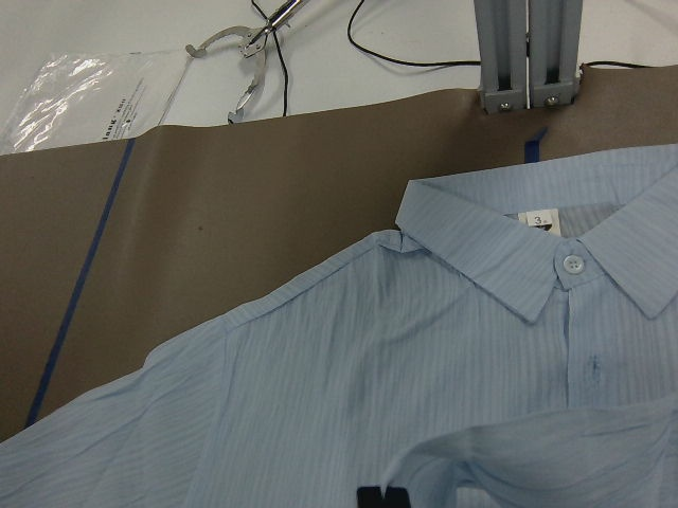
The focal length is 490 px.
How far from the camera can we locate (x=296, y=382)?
0.345 metres

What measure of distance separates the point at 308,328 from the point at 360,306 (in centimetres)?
4.2

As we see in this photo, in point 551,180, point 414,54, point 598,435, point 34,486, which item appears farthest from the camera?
point 414,54

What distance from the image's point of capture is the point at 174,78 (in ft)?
2.361

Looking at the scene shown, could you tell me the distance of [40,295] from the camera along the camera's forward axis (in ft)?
1.547

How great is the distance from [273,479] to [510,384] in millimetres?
163

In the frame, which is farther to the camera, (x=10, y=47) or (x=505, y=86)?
(x=10, y=47)

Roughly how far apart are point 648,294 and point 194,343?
317mm

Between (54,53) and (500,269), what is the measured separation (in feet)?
2.960

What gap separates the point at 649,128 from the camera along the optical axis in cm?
33.7

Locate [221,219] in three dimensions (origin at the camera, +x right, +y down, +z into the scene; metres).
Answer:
(-0.105, -0.029, 0.435)

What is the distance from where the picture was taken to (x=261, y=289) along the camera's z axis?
1.278 ft

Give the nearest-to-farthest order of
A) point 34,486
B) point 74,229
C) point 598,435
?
point 598,435 → point 34,486 → point 74,229

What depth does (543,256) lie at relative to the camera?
32.3cm

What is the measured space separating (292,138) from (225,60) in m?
0.326

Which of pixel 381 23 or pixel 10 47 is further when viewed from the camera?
pixel 10 47

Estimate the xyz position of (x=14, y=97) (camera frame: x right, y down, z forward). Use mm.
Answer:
(-570, -271, 853)

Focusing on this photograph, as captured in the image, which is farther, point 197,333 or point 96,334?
point 96,334

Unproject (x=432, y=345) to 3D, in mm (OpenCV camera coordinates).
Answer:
(61, 62, 325)

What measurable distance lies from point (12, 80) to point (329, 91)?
0.652m

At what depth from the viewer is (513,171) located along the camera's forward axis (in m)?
0.357

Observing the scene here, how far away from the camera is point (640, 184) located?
322 mm

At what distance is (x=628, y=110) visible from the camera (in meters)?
0.348
